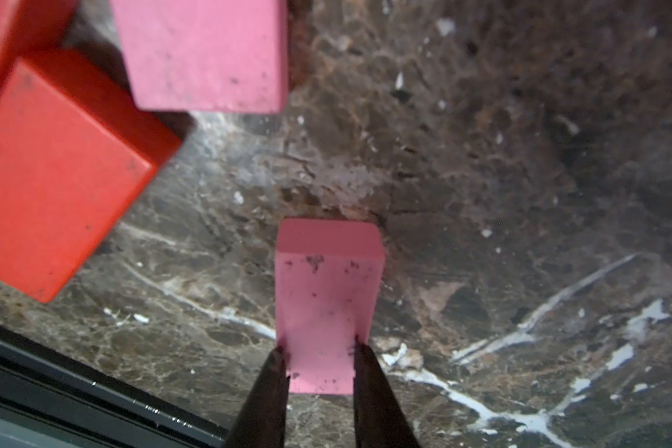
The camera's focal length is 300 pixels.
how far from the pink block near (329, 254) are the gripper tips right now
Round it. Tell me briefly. The separation between the fingertips and the pink block near (329, 254) measures 4 centimeters.
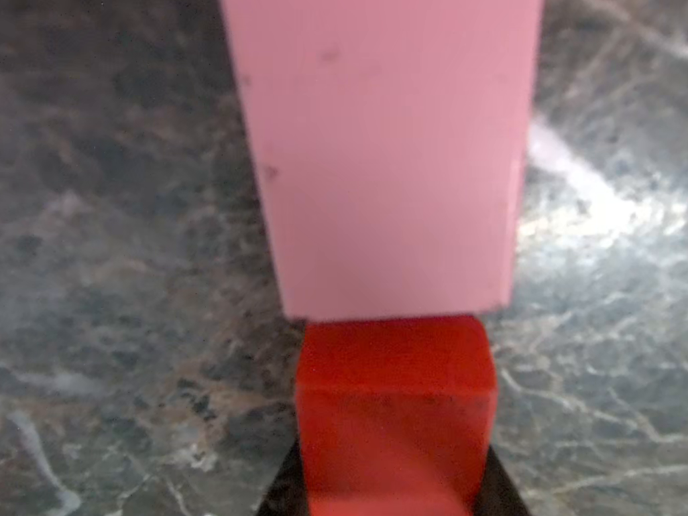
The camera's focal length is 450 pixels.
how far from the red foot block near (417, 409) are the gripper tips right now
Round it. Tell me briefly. The separation between the fingertips and the red foot block near (417, 409) measures 4 centimeters.
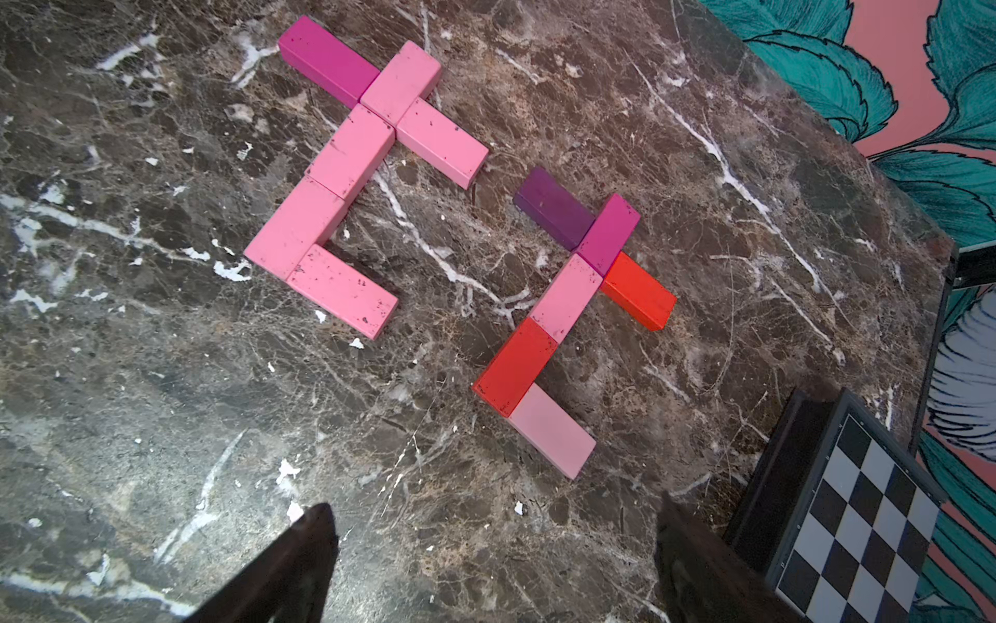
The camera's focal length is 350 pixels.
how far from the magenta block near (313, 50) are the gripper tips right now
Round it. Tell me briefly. The separation between the fingertips and the magenta block near (313, 50) measures 29 centimeters.
